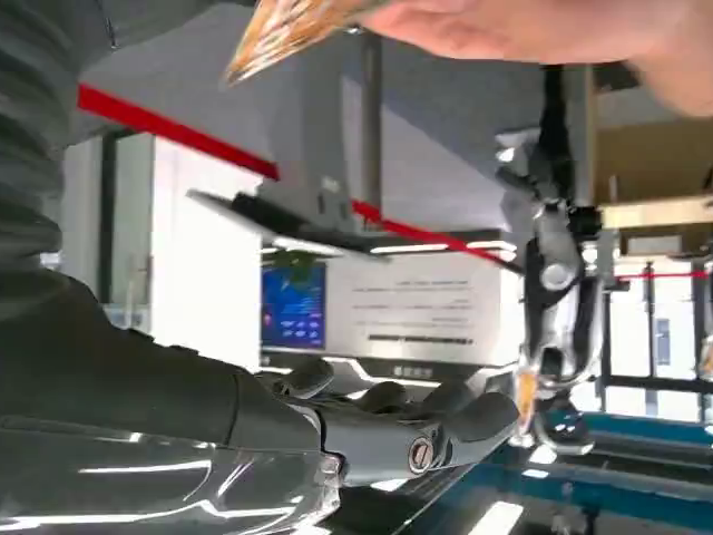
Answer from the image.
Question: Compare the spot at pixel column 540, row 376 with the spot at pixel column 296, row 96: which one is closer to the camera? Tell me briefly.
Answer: Closer: the spot at pixel column 296, row 96

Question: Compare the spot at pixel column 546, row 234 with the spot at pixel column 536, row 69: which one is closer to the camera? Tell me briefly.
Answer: Closer: the spot at pixel column 546, row 234

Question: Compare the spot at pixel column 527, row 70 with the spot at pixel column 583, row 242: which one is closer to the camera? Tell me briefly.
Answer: Closer: the spot at pixel column 583, row 242

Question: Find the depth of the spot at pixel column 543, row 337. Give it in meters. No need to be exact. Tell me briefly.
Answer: Around 1.5 m.

